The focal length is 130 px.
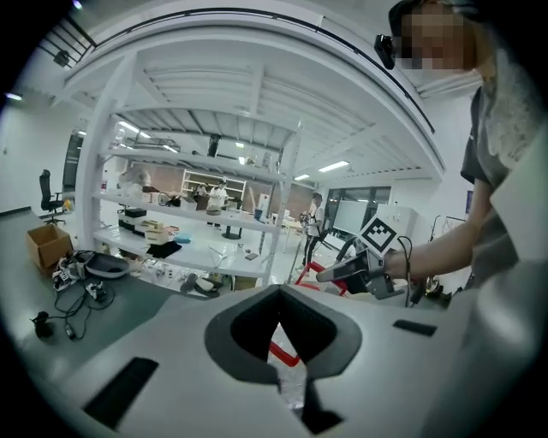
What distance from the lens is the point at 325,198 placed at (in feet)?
16.44

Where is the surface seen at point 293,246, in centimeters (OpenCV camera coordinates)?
(49.9, 79.8, 384.0)

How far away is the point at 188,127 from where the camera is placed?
1083 mm

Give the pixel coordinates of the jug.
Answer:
(291, 381)

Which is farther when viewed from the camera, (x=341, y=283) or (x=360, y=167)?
(x=360, y=167)

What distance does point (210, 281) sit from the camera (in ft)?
4.05

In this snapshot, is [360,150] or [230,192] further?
[230,192]

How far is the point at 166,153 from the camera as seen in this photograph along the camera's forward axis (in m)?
0.72

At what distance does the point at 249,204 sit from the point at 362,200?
178.52 inches

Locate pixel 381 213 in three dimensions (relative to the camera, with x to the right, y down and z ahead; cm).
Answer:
(253.8, -17.1, 264.2)

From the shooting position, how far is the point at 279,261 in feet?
8.94

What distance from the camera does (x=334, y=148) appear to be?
2.62 meters

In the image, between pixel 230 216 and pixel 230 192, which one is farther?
pixel 230 192

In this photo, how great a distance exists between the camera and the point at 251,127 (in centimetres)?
103.3

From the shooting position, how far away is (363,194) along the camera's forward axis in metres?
3.95

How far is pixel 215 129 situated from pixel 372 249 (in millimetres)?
1613

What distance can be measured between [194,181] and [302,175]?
14.655ft

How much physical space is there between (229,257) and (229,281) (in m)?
0.36
